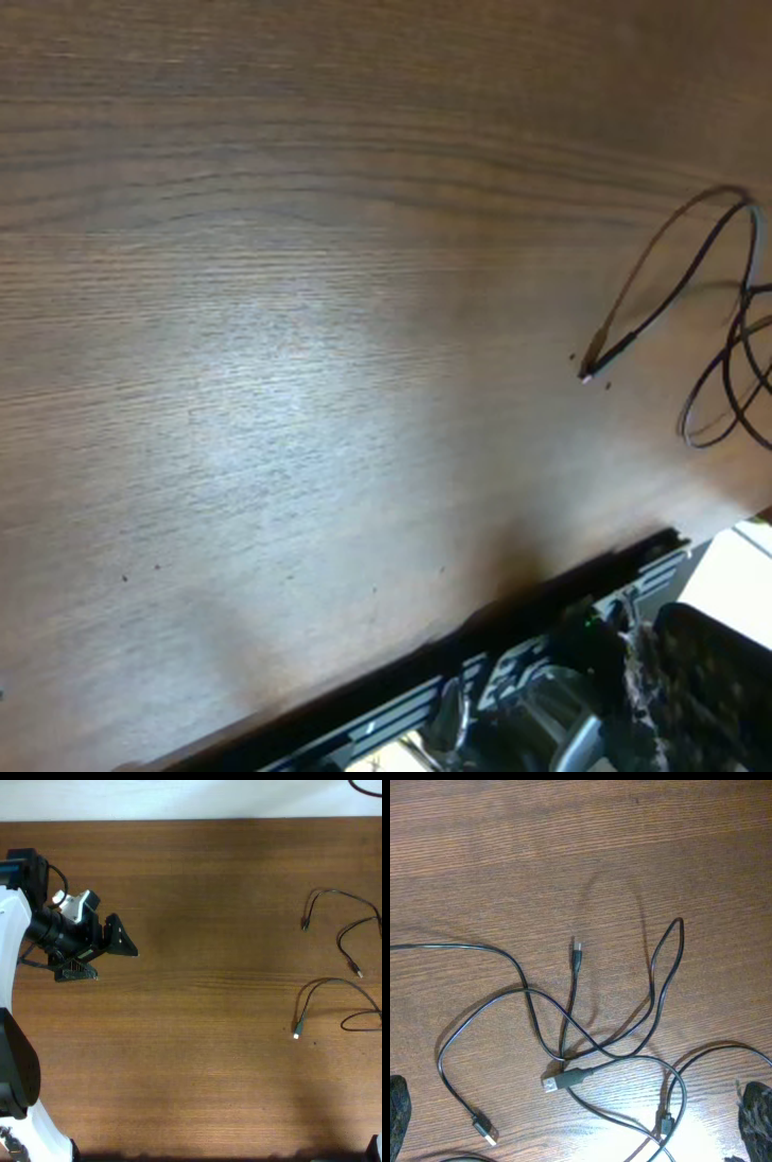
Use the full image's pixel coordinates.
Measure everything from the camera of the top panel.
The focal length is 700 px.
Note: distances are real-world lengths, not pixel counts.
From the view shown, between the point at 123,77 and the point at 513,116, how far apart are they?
16.2 cm

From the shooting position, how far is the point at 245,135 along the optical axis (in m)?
0.22

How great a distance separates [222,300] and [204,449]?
6.4 cm

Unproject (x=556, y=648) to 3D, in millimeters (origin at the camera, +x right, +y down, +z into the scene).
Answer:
(137, 212, 574)

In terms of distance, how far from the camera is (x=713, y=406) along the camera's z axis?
61.0 cm

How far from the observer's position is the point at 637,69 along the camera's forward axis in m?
0.32

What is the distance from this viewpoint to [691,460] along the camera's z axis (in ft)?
2.13

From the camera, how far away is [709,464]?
0.68 metres

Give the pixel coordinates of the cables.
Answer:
(756,341)

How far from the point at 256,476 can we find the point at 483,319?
0.13 metres

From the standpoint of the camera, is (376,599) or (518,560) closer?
(376,599)

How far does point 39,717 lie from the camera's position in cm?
28.9

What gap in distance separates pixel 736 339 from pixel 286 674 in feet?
1.38

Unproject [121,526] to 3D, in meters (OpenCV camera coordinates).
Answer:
(-0.104, 0.055, 0.264)

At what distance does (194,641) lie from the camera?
1.084 ft

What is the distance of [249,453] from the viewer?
0.29 meters

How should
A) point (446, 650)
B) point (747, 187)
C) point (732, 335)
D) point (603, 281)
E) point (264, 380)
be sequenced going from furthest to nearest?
point (732, 335) → point (446, 650) → point (747, 187) → point (603, 281) → point (264, 380)

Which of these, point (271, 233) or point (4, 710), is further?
point (4, 710)
